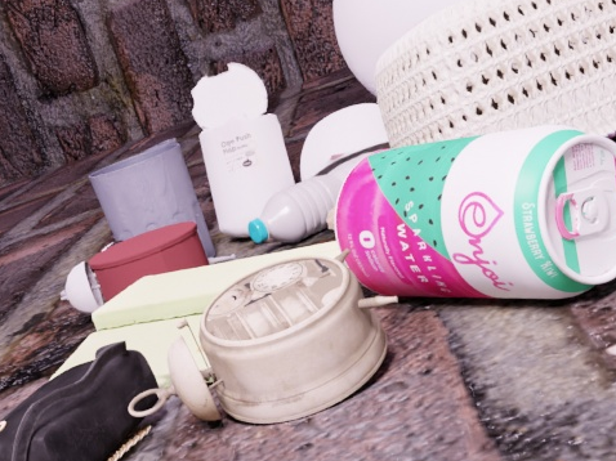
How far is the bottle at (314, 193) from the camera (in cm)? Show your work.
Endpoints: (251, 239), (365, 153)
Physical size ≈ 12.0 cm
Apparent size = √((365 - 251)² + (239 - 153)²) = 143 px
Focal length ≈ 1180 px
Distance = focal length × physical size / apparent size = 1180 × 12.0 / 143 = 99.0 cm
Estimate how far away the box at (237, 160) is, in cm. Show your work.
Endpoints: (211, 75), (248, 236)
Physical size ≈ 15.0 cm
Apparent size = √((248 - 211)² + (236 - 75)²) = 165 px
Distance = focal length × physical size / apparent size = 1180 × 15.0 / 165 = 107.3 cm
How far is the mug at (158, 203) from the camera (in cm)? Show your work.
Endpoints: (169, 139), (210, 257)
Physical size ≈ 11.1 cm
Apparent size = √((210 - 169)² + (257 - 139)²) = 125 px
Distance = focal length × physical size / apparent size = 1180 × 11.1 / 125 = 104.8 cm
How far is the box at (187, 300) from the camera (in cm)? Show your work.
Endpoints: (54, 373), (338, 244)
Physical size ≈ 19.4 cm
Apparent size = √((338 - 54)² + (373 - 244)²) = 312 px
Distance = focal length × physical size / apparent size = 1180 × 19.4 / 312 = 73.4 cm
